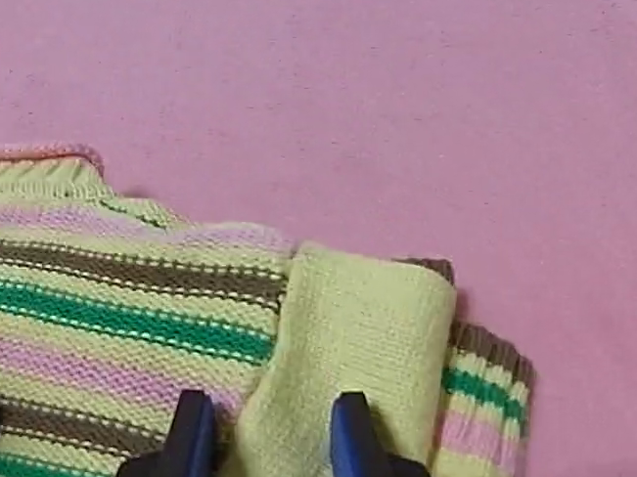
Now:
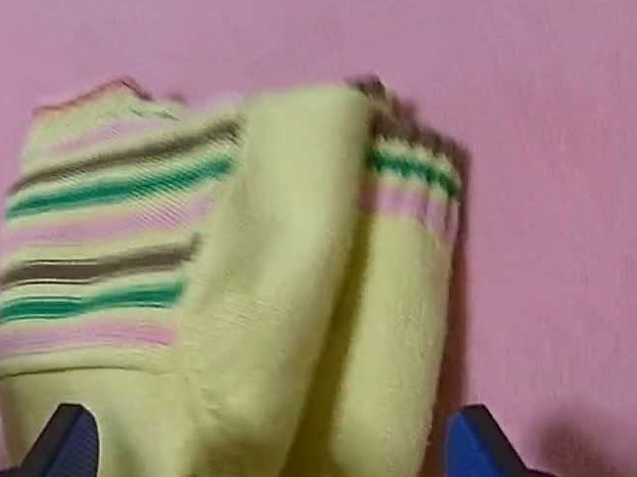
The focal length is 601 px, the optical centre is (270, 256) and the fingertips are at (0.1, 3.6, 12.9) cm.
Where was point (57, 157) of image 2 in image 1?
out of view
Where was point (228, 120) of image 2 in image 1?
[264, 272]
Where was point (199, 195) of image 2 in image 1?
[201, 364]
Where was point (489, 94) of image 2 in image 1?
[562, 302]
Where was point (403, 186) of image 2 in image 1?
[474, 416]
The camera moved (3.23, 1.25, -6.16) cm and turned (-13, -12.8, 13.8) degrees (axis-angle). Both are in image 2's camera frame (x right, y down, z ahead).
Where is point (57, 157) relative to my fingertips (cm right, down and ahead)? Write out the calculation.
Match in image 1: out of view, so can't triangulate
Depth: about 23.9 cm
Right of the camera: about -9.0 cm
Down from the camera: about -4.2 cm
From the fingertips = (right, down, depth) - fingertips = (-9.0, -4.2, 23.9) - (0.1, 3.6, 12.9) = (-9.1, -7.8, 11.0) cm
Would closing now pinch that exact spot? no
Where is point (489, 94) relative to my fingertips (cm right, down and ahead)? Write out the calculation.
Match in image 1: (562, 302)
Lens distortion: noticeable, but triangulation still works here
Without the rotation = (562, 302) rotated by (13, 12.8, -13.8) degrees = (746, 59)
Shift in x = 746 - 489 = 257 px
Pixels from centre = 746 - 270 = 476 px
Depth = (focal length * move right - pixels from centre * move ahead) / shift = (601 * 3.23 - 476 * (-6.16)) / 257 = (1941.23 - (-2932.16)) / 257 = 4873.39 / 257 = 19.0 cm
Right of the camera: about 7.4 cm
Down from the camera: about -5.5 cm
From the fingertips = (right, down, depth) - fingertips = (7.4, -5.5, 19.0) - (0.1, 3.6, 12.9) = (7.3, -9.1, 6.1) cm
Would closing now pinch that exact spot? no
